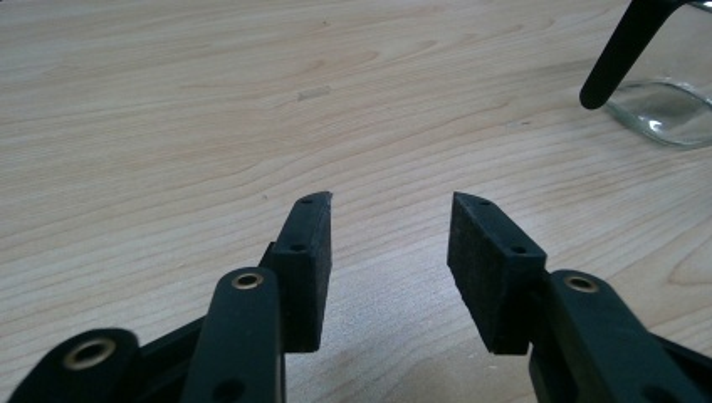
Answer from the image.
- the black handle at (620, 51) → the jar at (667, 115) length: 8 centimetres
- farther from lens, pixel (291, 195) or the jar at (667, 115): The jar at (667, 115)
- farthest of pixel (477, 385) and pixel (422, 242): Pixel (422, 242)
